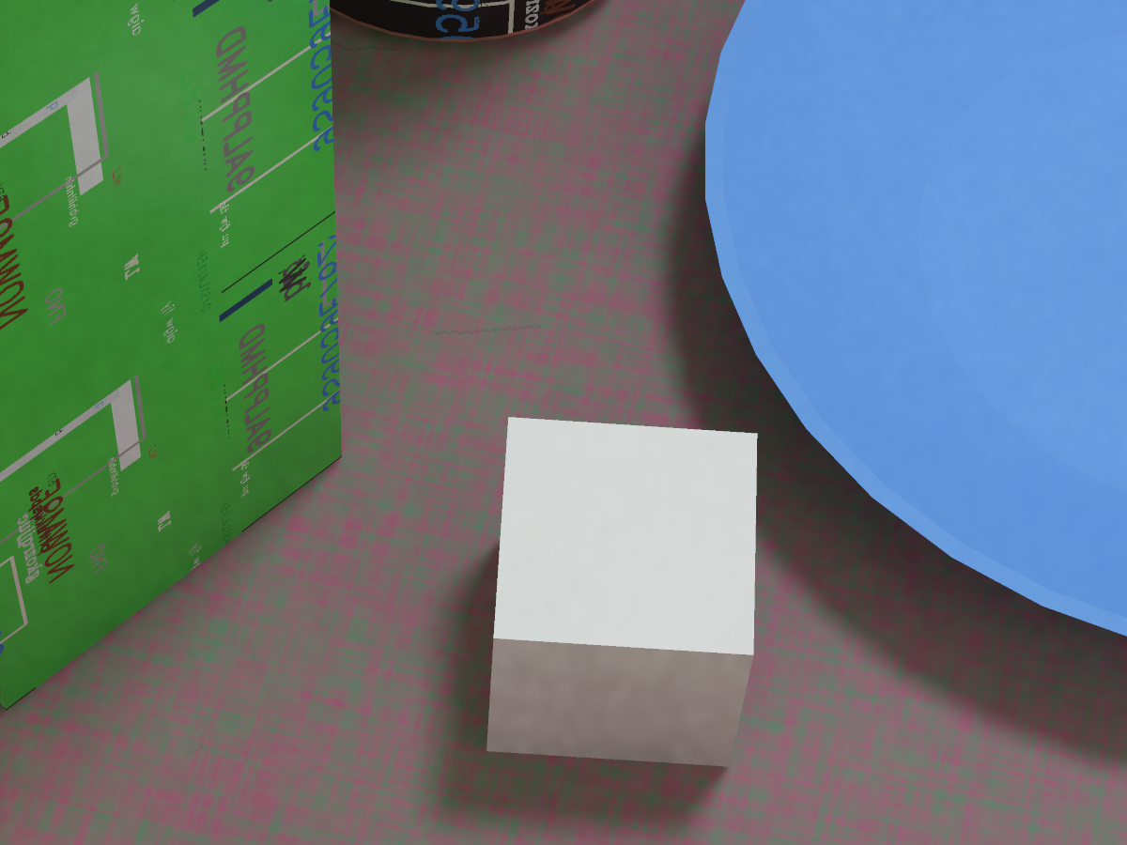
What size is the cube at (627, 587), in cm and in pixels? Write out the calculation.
True size ≈ 5.1 cm
Edge pixels: (616, 758), (638, 426)
Size in pixels = √((638 − 616)² + (758 − 426)²) = 333 px
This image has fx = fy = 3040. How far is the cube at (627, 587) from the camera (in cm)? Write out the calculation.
Depth = focal length × true size / size in pixels = 3040 × 5.1 / 333 = 46.6 cm
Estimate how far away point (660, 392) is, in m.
0.495
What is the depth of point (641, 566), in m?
0.436
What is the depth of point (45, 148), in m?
0.364
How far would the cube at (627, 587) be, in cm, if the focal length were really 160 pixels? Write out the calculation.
Depth = focal length × true size / size in pixels = 160 × 5.1 / 333 = 2.5 cm
